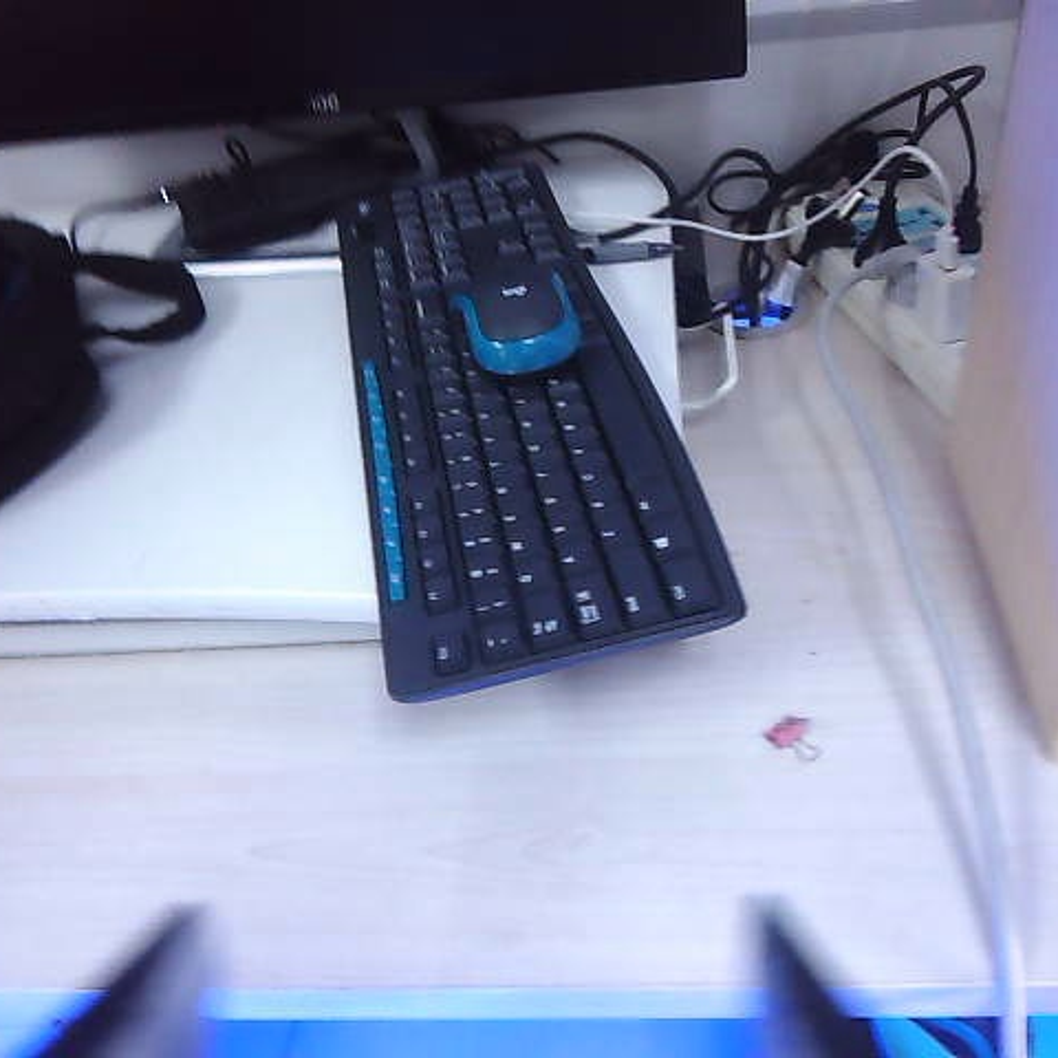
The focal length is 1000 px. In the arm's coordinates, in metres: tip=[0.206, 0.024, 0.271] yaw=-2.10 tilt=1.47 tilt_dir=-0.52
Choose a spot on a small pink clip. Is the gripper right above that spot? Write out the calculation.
Small pink clip: pixel (787, 732)
Going straight down, the gripper lands: below the image
Offset right in the image ≈ 0.061 m
Offset up in the image ≈ 0.236 m
Image right, in the arm's axes = (cos(yaw), sin(yaw)) = (cos(-2.10), sin(-2.10)) = (-0.505, -0.863)
Image up, in the arm's axes = (-sin(yaw), cos(yaw)) = (0.863, -0.505)
Move = offset right × image right + offset up × image up = 0.061 × (-0.505, -0.863) + 0.236 × (0.863, -0.505) = (0.173, -0.172) m
Goal = tip + move = (0.206, 0.024) + (0.173, -0.172) = (0.379, -0.148) m
Distance to move = √(0.173² + (-0.172)²) = 0.244 m
Lined up (within 0.02 m)? 0.244 ≥ 0.02, so no
